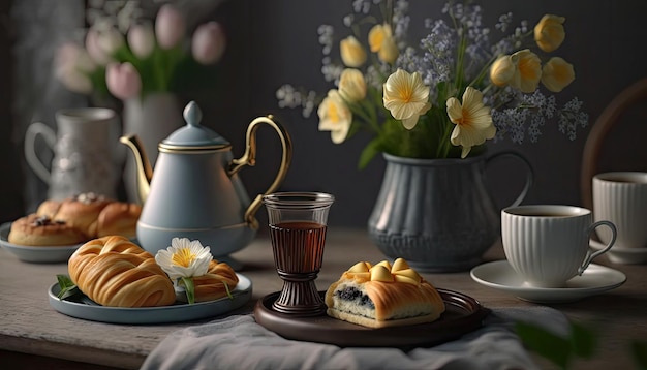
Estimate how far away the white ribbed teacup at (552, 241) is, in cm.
144.0
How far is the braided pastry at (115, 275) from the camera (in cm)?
134.0
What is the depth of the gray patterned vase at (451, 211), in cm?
162.5
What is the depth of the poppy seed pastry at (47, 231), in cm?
173.8
